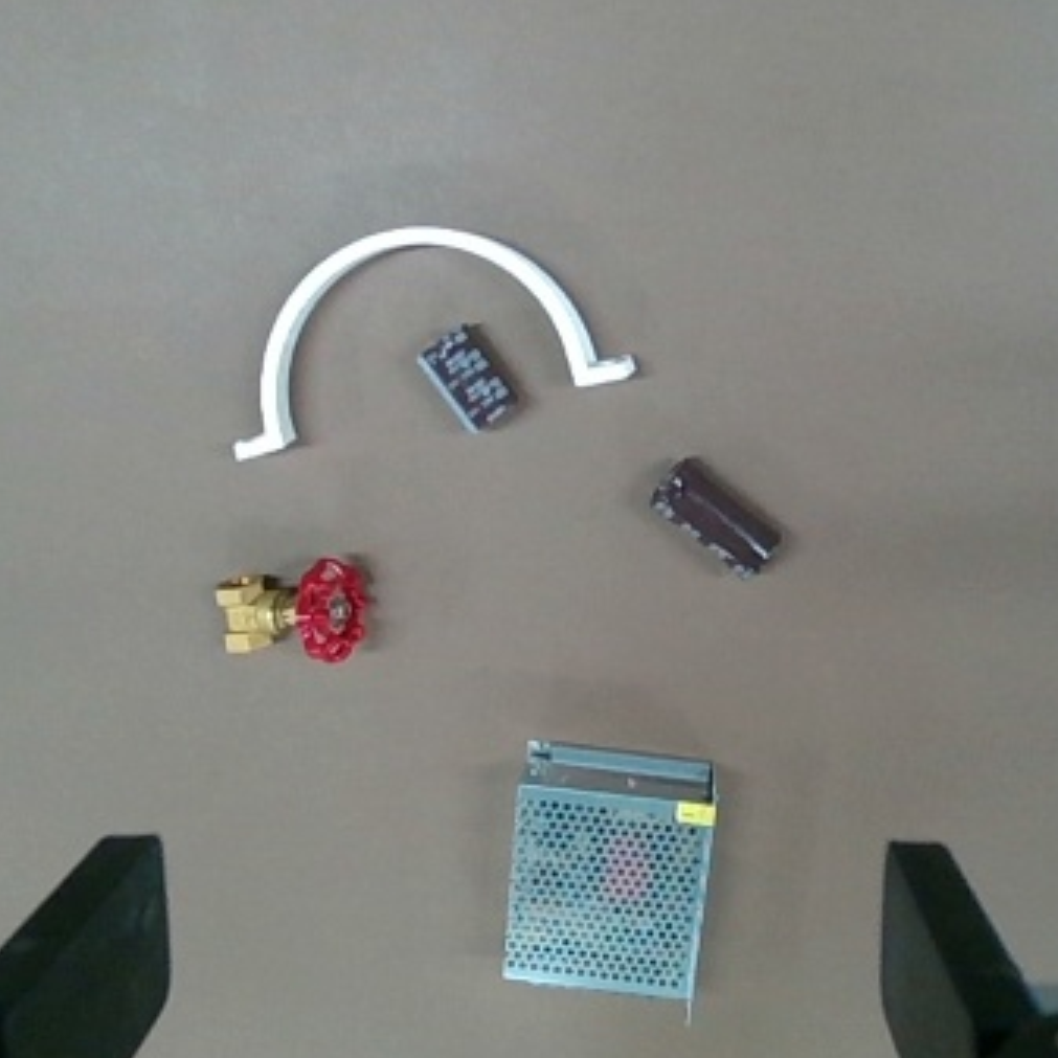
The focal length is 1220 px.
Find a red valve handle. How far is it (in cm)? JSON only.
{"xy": [328, 591], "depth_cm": 59.6}
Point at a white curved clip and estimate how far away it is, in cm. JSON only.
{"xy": [585, 372], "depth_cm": 57.8}
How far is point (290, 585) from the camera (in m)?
0.634
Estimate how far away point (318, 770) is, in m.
0.652
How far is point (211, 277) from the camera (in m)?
0.607
